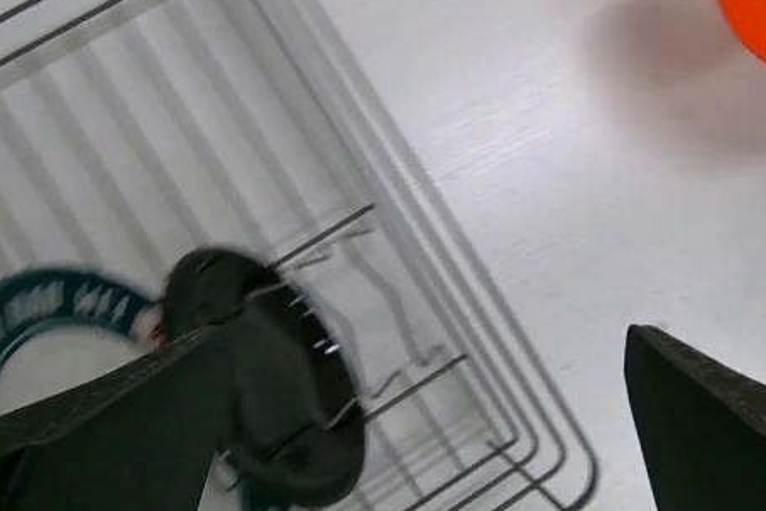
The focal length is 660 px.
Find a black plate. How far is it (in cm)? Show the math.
Pixel: (296, 386)
Edge pixels: (206, 249), (334, 501)
Span in the image = sqrt((334 - 206)^2 + (501 - 249)^2) = 283 px
Actual span ≈ 14.4 cm
Depth = focal length * actual span / span in the image = 660 * 14.4 / 283 = 33.6 cm
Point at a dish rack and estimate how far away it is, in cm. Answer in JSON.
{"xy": [134, 90], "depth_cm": 42.0}
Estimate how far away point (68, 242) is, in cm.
41.1
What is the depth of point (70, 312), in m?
0.323
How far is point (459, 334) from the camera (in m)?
0.433
